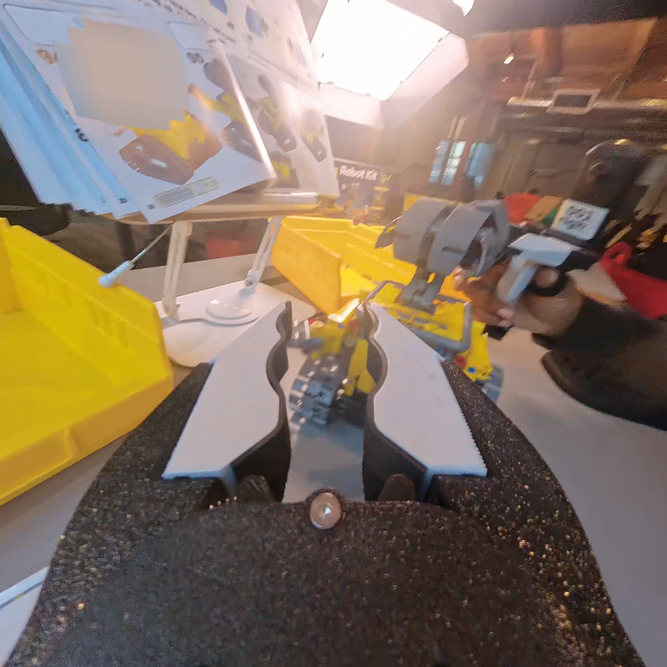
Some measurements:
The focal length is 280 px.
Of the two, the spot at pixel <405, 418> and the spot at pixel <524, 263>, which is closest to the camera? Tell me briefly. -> The spot at pixel <405, 418> is nearer the lens.
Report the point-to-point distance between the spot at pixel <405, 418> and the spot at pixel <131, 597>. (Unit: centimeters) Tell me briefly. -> roughly 6.2 cm
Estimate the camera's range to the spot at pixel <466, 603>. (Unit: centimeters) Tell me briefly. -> I'd estimate 4.2 cm.
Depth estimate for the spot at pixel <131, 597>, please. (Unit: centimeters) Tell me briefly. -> That's 4.2 cm.
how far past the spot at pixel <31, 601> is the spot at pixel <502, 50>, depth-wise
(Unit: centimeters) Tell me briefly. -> The spot at pixel <502, 50> sits 418.9 cm further back.
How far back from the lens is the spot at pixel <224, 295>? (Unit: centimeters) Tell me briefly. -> Approximately 44.8 cm.
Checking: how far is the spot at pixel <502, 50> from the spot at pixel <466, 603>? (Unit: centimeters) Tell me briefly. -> Looks like 666.8 cm.
